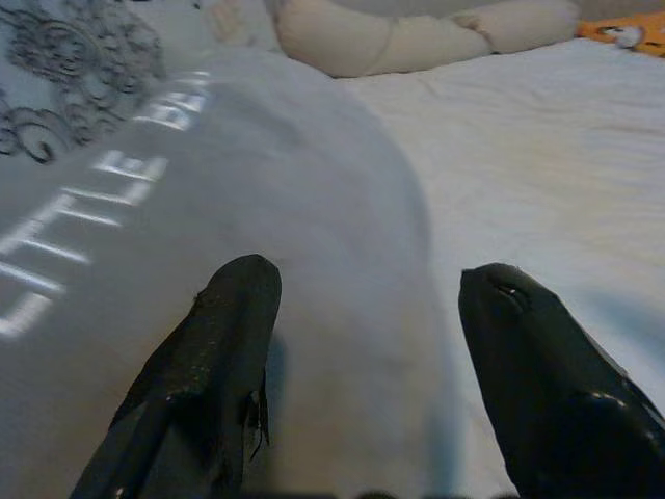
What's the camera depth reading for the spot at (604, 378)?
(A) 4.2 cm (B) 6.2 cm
B

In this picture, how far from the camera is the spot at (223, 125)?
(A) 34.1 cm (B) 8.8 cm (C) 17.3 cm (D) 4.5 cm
C

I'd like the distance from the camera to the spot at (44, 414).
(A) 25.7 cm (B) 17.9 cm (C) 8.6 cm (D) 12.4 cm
C

